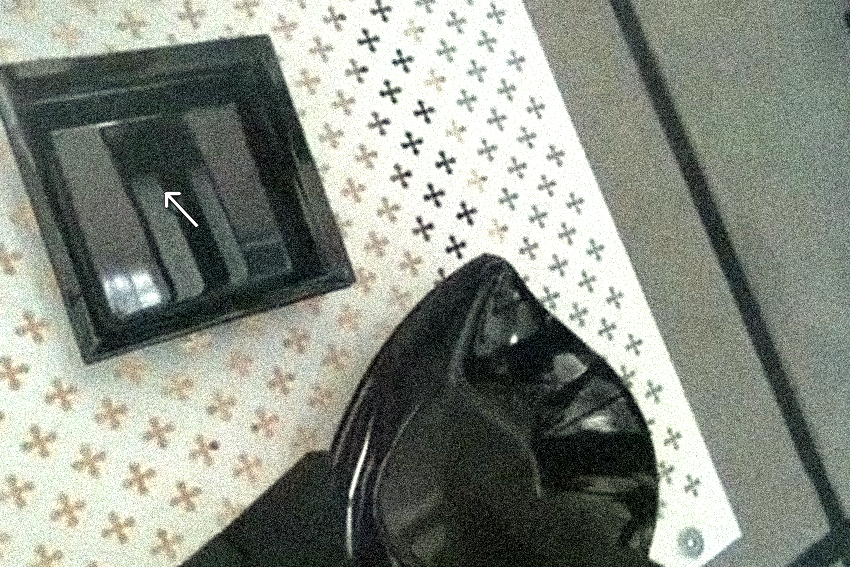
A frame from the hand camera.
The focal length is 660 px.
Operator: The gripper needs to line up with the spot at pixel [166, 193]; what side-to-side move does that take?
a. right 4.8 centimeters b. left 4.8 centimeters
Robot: b
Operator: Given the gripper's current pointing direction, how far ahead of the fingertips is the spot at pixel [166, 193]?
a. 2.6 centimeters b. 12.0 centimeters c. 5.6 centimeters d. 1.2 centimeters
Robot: c
